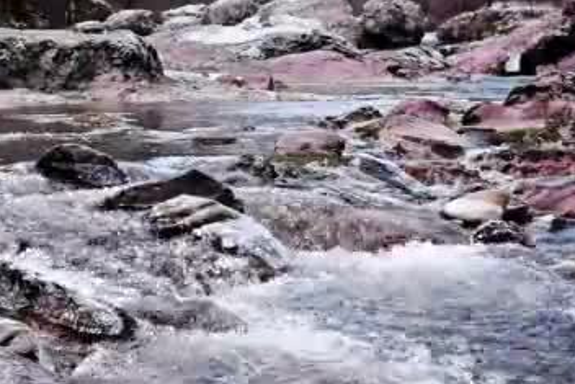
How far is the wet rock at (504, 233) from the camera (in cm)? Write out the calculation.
Endpoints: (471, 236), (530, 238)
Physical size ≈ 38.7 cm
Apparent size = √((530 - 471)² + (238 - 236)²) = 59 px
Focal length ≈ 900 px
Depth = focal length · physical size / apparent size = 900 · 38.7 / 59 = 590.3 cm
